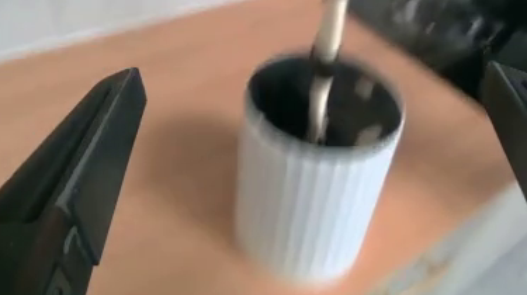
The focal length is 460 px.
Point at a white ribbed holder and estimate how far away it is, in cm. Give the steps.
Position in the image: (308, 187)
Edges: (239, 164), (382, 185)
Span in pixels = √((382 - 239)² + (185 - 164)²) = 145 px
Physical span ≈ 13.4 cm
Distance from the camera = focal length · physical span / span in pixels = 460 · 13.4 / 145 = 42.5 cm
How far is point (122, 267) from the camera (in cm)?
47.9
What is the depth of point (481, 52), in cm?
86.5
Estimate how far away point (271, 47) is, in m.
0.831
